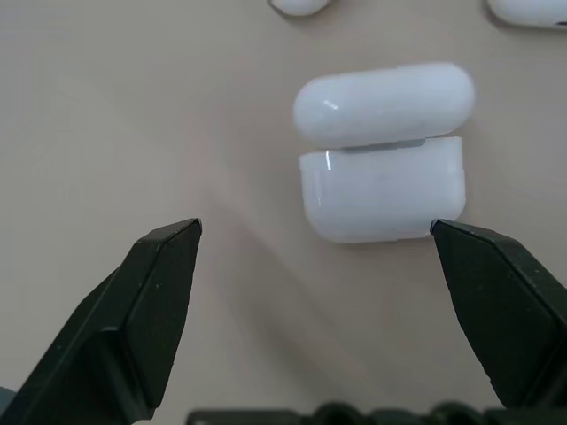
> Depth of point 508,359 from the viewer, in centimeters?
Approximately 6.9 centimeters.
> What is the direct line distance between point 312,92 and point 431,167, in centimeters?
Around 3.8 centimeters.
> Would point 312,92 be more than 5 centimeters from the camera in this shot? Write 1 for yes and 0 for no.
1
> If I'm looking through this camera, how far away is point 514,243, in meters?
Roughly 0.075 meters from the viewpoint.
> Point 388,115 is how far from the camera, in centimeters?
Its depth is about 8.7 centimeters.
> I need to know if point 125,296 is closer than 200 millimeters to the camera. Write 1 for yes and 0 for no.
1
